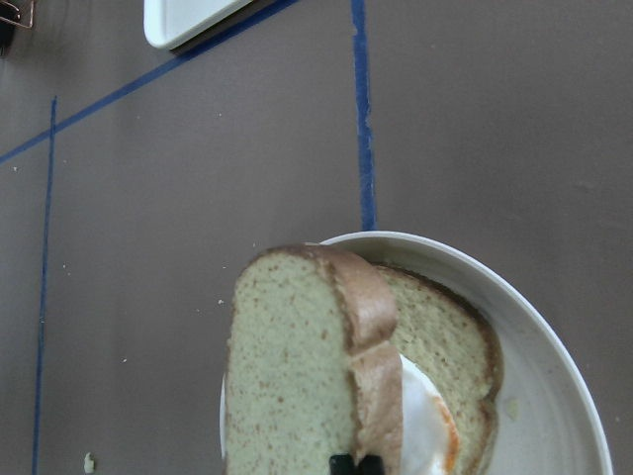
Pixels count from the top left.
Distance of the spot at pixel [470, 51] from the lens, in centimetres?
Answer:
23.7 centimetres.
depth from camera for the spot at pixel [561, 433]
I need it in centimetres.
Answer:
18.6 centimetres.
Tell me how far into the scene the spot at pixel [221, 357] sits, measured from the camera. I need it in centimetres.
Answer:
32.1 centimetres.
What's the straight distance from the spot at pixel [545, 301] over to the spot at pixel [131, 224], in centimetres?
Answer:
33.4 centimetres.
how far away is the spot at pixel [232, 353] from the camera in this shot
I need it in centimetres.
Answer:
17.8 centimetres.
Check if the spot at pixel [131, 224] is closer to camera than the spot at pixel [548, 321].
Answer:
No.
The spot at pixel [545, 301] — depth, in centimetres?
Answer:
20.5 centimetres.
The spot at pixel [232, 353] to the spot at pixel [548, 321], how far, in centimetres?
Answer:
13.8 centimetres.
